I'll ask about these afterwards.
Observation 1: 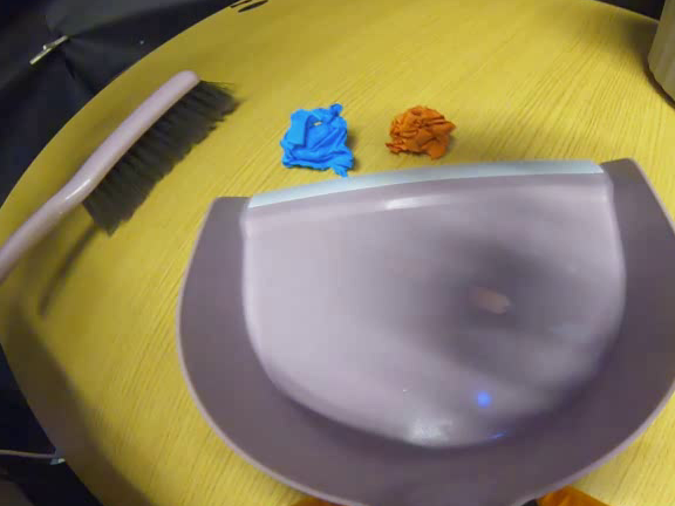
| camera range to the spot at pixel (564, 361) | 11.9 cm |
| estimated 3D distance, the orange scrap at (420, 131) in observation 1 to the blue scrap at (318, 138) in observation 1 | 5.1 cm |
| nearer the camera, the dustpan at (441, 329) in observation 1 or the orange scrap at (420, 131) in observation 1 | The dustpan |
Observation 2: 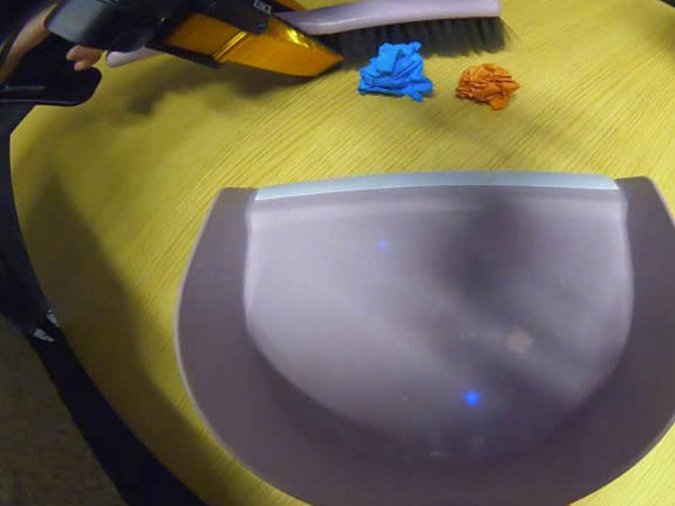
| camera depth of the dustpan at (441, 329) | 15.0 cm |
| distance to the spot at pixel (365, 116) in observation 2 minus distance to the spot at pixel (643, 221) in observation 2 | 8.4 cm |
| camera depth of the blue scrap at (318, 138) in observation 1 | 18.8 cm |
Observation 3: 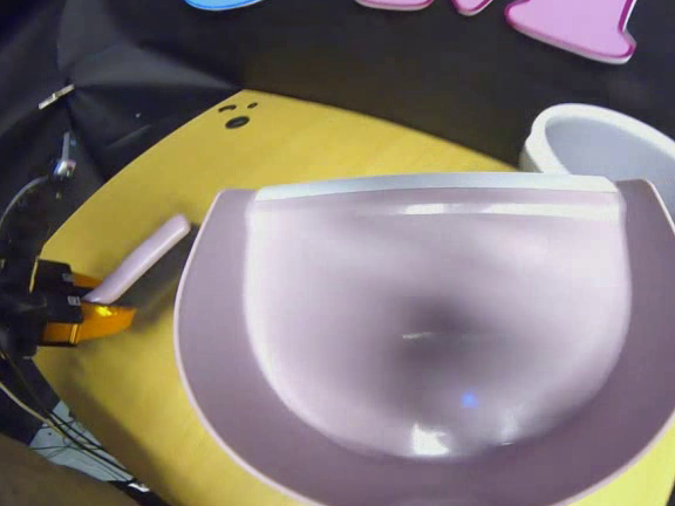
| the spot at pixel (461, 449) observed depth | 12.3 cm |
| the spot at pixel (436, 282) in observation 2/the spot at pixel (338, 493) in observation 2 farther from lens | The spot at pixel (436, 282) in observation 2 |
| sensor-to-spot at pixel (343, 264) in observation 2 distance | 17.0 cm |
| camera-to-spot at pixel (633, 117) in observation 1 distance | 16.0 cm |
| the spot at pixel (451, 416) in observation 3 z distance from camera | 13.3 cm |
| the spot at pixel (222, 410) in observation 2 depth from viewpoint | 12.3 cm |
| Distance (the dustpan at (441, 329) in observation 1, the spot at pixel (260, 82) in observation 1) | 25.2 cm |
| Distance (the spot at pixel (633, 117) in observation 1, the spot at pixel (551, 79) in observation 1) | 5.9 cm |
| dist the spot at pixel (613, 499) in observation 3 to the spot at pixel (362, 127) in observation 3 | 78.3 cm |
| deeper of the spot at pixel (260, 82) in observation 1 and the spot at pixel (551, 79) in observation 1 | The spot at pixel (260, 82) in observation 1 |
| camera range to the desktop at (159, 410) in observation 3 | 39.3 cm |
